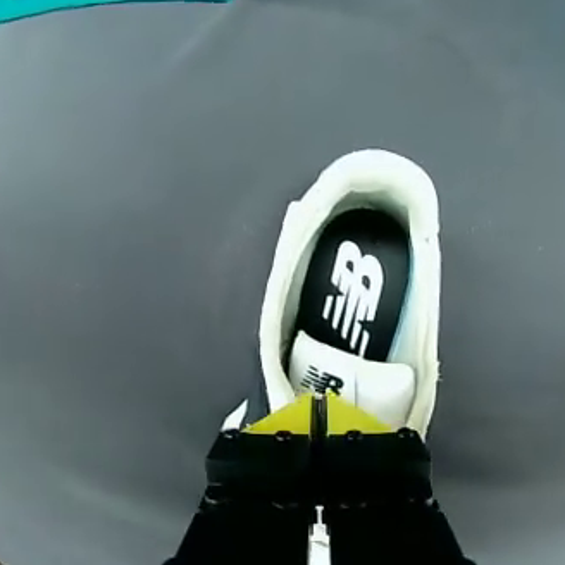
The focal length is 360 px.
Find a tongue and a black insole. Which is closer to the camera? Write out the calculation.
Tongue: at (381, 388), depth ~ 13.1 cm
Black insole: at (369, 316), depth ~ 17.9 cm
Compare the depths: 13.1 < 17.9
Answer: tongue
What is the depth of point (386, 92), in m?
0.257
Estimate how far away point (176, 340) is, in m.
0.228
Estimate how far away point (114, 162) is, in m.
0.238
